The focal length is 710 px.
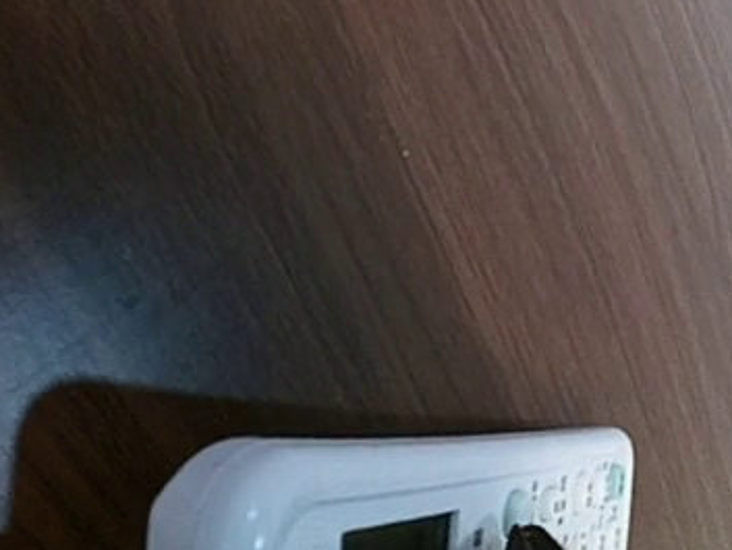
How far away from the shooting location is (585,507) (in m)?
0.130

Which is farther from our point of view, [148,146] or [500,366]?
[500,366]

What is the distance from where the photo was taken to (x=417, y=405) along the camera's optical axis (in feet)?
0.468

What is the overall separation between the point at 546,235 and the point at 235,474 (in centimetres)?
12.3

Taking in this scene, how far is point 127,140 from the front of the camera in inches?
4.23

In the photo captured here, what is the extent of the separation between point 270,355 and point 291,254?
0.019 metres

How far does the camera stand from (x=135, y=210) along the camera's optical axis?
0.108m

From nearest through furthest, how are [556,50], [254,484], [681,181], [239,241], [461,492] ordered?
[254,484] → [461,492] → [239,241] → [556,50] → [681,181]

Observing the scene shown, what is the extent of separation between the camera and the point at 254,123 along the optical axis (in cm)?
12.3

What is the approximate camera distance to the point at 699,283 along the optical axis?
0.758ft

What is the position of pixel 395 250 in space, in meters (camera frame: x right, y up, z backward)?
(0.006, 0.005, -0.142)

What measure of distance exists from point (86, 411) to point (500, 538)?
0.215ft

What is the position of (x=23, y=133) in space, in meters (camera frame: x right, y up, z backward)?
(-0.052, 0.020, -0.097)

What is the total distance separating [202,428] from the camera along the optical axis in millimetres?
113

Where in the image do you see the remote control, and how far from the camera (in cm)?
[291,511], 7.1 cm

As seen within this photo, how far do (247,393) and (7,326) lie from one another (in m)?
0.042

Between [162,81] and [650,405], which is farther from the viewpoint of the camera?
[650,405]

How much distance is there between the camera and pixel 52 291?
0.324ft
